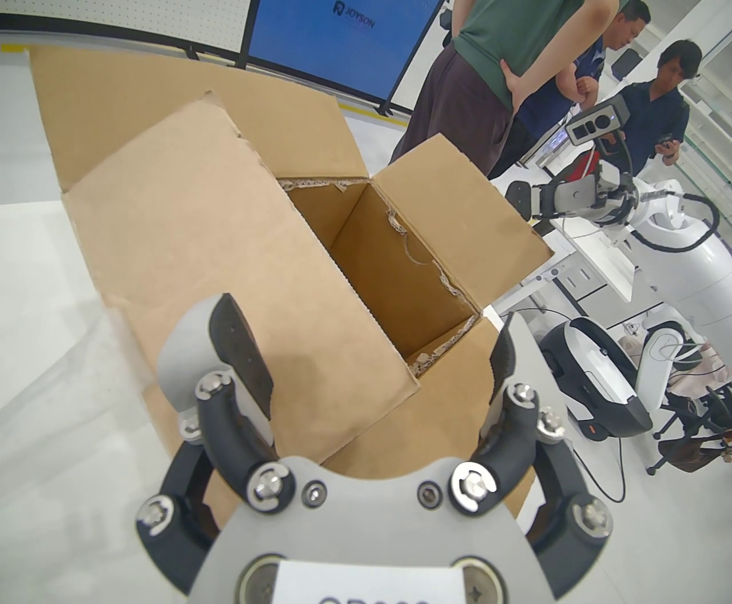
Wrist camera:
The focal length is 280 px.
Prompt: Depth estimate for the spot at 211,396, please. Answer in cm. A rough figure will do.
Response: Maybe 8 cm.

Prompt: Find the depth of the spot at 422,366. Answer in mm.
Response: About 248 mm.

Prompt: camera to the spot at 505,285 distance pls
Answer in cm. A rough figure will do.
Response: 34 cm, roughly.

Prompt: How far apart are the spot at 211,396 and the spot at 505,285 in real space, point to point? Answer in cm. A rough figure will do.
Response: Roughly 34 cm in a straight line.

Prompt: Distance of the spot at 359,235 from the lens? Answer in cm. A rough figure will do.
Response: Its depth is about 41 cm.

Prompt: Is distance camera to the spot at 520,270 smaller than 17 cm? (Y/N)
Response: N

